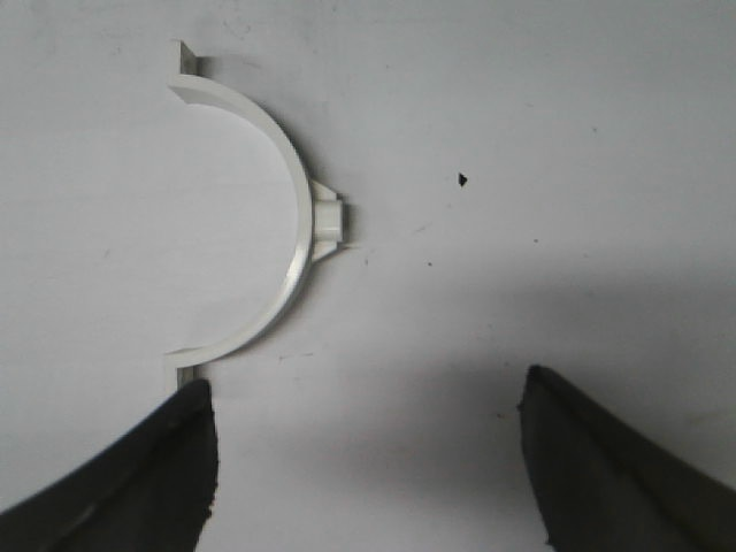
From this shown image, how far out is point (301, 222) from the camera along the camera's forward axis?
0.236 m

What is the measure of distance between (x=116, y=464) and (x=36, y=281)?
0.210 m

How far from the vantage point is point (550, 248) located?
0.818 feet

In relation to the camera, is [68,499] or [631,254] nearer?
[68,499]

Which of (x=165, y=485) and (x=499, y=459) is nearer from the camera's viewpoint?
(x=165, y=485)

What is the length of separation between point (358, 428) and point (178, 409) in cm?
15.9

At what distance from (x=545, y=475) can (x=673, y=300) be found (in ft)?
0.576

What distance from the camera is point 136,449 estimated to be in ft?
0.281

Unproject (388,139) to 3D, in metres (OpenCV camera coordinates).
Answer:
(0.011, -0.056, 0.256)

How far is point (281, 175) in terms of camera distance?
0.843 ft

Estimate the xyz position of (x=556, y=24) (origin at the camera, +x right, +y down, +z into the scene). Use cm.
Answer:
(8.6, -10.7, 25.7)

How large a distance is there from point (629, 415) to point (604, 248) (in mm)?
72

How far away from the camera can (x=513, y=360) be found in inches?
9.70

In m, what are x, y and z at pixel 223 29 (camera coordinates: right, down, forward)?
(-0.065, -0.108, 0.263)

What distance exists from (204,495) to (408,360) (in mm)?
152

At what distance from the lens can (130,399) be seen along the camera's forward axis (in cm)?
25.2

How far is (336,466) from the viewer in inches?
9.70

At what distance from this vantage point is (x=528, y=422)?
0.366ft

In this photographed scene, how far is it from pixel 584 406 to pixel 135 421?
213 mm

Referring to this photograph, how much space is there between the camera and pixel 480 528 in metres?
0.242

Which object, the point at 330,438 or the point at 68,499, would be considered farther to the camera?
the point at 330,438
